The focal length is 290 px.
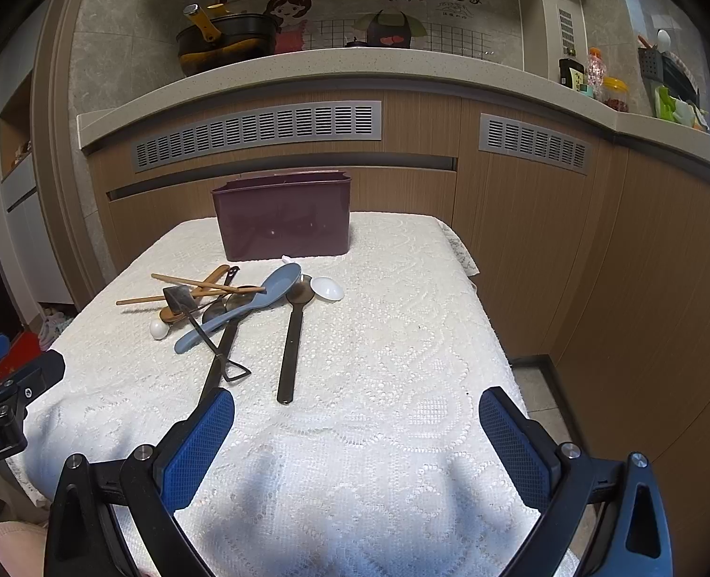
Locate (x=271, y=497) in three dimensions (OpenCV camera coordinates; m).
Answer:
(-0.049, 0.121, 0.132)

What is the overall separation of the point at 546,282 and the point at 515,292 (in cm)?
9.3

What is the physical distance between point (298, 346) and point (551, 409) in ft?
2.789

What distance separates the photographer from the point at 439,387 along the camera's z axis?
20.6cm

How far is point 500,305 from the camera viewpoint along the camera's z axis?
2.212 feet

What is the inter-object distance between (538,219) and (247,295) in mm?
604

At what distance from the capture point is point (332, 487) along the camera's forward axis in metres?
0.141

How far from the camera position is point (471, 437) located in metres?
0.166

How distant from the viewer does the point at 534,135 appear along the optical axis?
452 mm

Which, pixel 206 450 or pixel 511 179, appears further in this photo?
pixel 511 179

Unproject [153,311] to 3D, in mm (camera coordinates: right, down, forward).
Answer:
(-243, 25, 289)

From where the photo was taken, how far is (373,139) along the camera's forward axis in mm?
497

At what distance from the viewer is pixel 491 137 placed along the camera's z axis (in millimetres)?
470

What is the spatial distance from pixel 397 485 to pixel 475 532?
58 mm

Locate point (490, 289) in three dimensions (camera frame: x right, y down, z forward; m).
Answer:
(0.328, 0.001, 0.651)

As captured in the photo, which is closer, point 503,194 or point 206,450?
point 206,450

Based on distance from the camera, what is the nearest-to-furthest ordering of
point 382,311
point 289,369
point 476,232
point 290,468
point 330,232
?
point 290,468, point 289,369, point 382,311, point 330,232, point 476,232

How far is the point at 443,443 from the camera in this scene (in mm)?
164

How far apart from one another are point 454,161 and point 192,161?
550 mm

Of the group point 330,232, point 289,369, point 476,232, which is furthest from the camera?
point 476,232

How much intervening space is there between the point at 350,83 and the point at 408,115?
124mm

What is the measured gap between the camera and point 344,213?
1.210 ft
